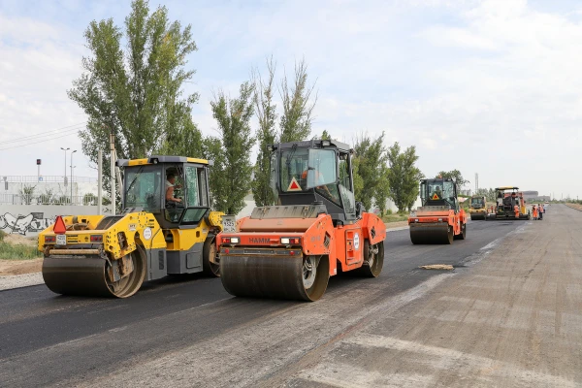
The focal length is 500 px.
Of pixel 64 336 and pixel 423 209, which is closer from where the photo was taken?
pixel 64 336

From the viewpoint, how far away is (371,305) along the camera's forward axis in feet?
24.4

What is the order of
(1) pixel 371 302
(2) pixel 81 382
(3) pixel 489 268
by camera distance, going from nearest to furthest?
(2) pixel 81 382
(1) pixel 371 302
(3) pixel 489 268

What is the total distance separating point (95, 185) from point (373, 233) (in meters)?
22.0

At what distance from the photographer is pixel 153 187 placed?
955cm

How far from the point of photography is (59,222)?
8.00m

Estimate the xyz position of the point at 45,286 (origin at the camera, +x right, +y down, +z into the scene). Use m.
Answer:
(-4.56, 1.72, 9.37)

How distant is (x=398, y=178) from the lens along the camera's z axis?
4403 centimetres

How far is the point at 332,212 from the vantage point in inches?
344

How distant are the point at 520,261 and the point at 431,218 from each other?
17.0 feet

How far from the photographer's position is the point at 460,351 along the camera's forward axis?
513 centimetres

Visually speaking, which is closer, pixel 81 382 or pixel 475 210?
pixel 81 382

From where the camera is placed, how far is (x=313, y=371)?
4.53m

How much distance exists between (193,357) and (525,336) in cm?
371

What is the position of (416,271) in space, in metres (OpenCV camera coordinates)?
(2.78, 1.71, 11.16)

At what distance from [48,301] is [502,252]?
41.2 feet

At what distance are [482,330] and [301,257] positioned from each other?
2.53 m

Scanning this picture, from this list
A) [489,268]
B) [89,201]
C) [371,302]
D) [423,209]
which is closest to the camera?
[371,302]

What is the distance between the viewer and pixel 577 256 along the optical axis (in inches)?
552

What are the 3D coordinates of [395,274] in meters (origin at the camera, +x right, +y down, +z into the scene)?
(2.22, 1.70, 10.75)

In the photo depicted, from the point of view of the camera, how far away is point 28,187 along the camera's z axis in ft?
100

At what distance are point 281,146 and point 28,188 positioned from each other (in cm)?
2664

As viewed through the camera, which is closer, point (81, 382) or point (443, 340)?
point (81, 382)
